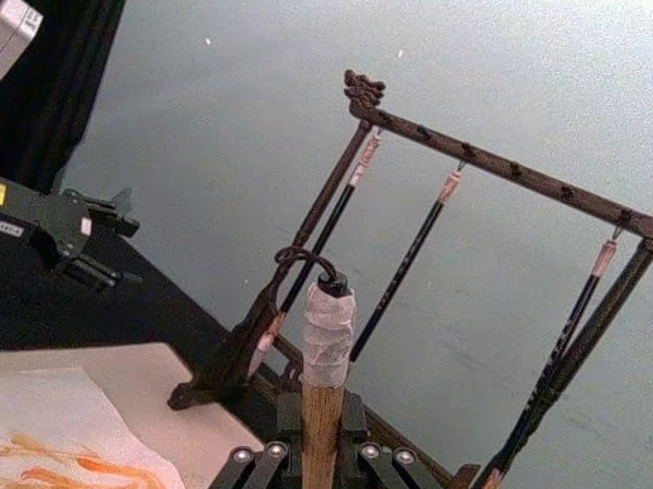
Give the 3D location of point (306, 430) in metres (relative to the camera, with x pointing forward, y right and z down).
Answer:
(0.145, -0.006, 0.054)

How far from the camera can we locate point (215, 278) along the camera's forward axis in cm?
76.1

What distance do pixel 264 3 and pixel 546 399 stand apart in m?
0.690

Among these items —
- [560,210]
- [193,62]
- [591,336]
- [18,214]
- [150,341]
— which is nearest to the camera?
[591,336]

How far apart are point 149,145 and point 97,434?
0.606 meters

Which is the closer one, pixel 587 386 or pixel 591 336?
pixel 591 336

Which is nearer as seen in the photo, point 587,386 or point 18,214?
point 18,214

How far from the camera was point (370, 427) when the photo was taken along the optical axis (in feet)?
1.396

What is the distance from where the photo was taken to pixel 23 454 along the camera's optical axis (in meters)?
0.335

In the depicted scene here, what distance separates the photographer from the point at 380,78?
2.152ft

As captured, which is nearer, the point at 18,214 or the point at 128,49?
the point at 18,214

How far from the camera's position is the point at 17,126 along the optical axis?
93.4 cm

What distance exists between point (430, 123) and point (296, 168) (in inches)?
7.78

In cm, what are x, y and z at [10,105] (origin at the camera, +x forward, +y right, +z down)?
(91.1, -60.3, -26.6)

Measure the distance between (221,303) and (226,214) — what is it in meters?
0.138

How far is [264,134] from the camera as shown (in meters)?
0.745

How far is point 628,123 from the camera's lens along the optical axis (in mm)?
508

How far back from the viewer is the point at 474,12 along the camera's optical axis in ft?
1.975

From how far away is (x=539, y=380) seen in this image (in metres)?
0.359

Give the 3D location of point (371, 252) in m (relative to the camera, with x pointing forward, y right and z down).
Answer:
(0.633, 0.056, 0.010)

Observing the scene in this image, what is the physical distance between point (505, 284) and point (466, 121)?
7.65 inches

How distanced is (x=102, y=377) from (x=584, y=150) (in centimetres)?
53.5

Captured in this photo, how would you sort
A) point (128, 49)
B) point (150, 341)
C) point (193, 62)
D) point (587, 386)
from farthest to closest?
point (128, 49) > point (193, 62) > point (150, 341) > point (587, 386)
